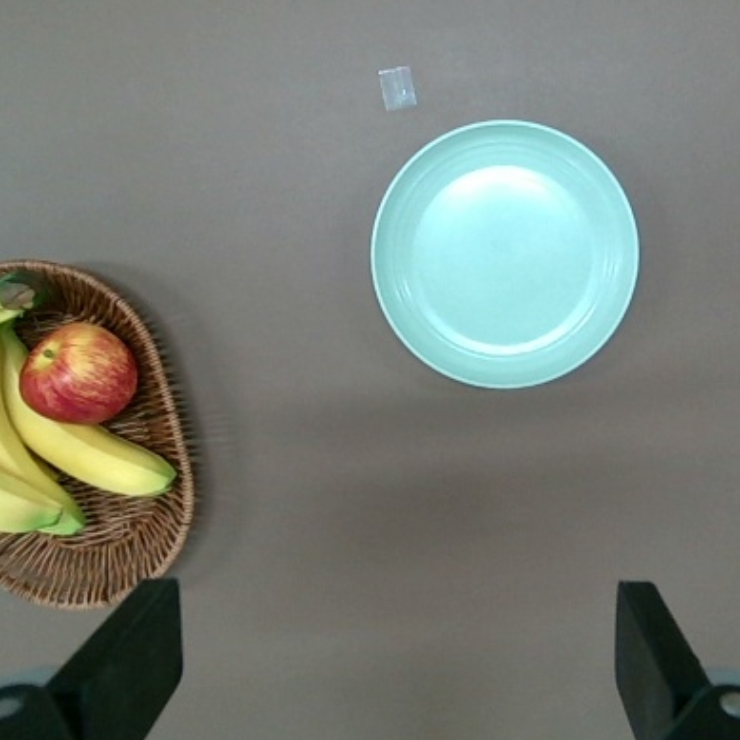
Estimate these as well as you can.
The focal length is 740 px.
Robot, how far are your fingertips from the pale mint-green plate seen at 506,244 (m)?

around 0.419 m

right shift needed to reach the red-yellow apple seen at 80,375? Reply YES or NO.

NO

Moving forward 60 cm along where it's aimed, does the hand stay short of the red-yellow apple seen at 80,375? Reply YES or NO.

NO

